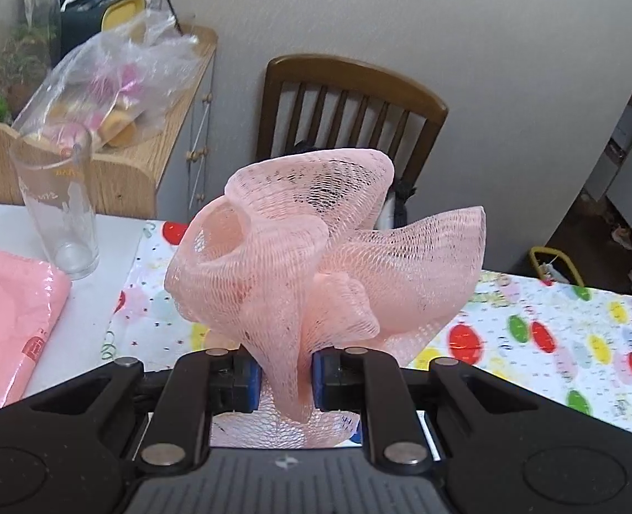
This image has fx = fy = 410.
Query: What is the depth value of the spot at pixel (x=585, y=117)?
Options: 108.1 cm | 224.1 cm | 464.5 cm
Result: 108.1 cm
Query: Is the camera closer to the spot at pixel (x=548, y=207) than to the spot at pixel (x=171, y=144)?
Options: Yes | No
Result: No
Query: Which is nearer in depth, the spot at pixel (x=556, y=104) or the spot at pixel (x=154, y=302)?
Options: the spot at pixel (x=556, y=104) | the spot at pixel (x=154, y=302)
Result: the spot at pixel (x=154, y=302)
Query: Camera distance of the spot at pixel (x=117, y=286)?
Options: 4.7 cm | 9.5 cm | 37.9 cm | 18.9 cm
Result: 37.9 cm
